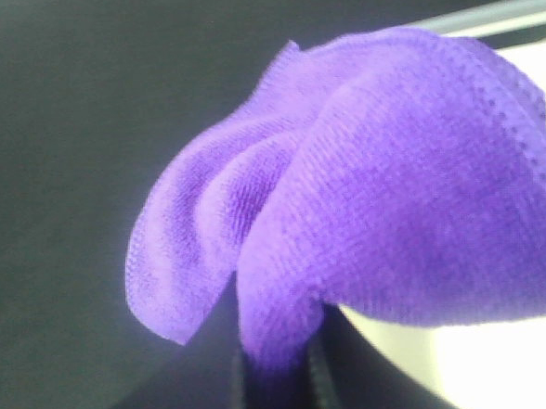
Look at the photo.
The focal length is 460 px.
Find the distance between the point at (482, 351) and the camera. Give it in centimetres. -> About 37.1 cm.
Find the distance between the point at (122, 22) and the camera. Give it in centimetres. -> About 67.7 cm.
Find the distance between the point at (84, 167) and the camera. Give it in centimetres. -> About 60.2 cm.
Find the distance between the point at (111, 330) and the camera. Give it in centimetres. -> About 49.4 cm.
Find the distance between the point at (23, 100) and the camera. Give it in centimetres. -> About 68.9 cm.
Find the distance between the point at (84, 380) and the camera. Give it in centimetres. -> About 48.3 cm.
